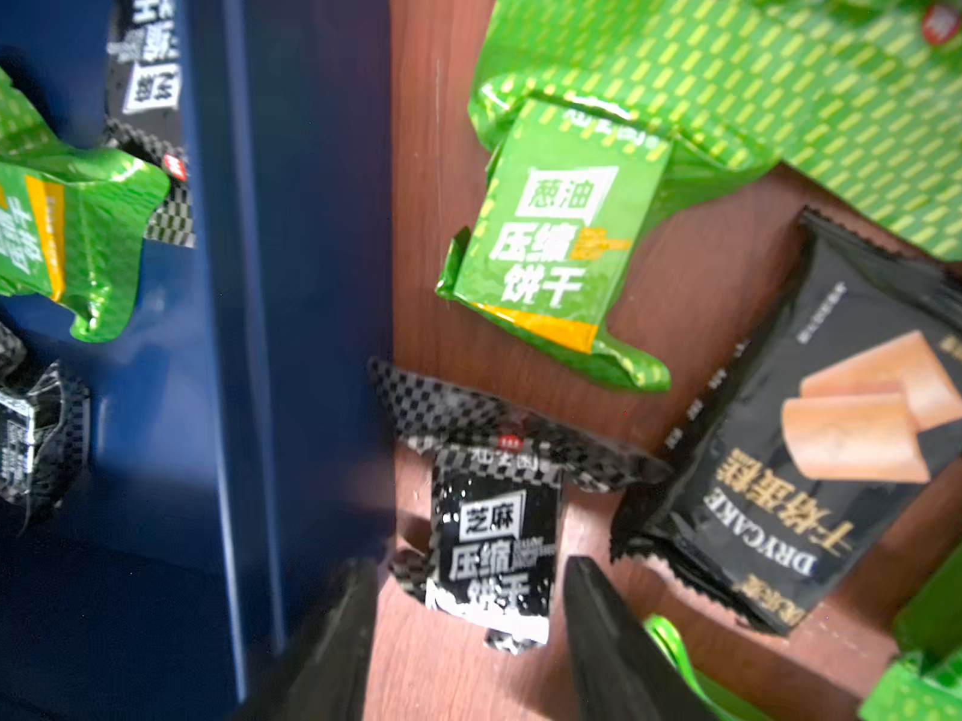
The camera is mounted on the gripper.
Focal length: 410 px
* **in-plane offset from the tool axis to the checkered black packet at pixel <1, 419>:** Left 15.6 centimetres / up 1.2 centimetres
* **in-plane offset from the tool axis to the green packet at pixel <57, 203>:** Left 10.7 centimetres / up 7.5 centimetres
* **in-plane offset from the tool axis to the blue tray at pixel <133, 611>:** Left 10.9 centimetres / down 3.7 centimetres
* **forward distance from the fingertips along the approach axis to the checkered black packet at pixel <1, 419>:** 4.5 centimetres
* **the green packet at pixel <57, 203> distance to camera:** 10.1 centimetres
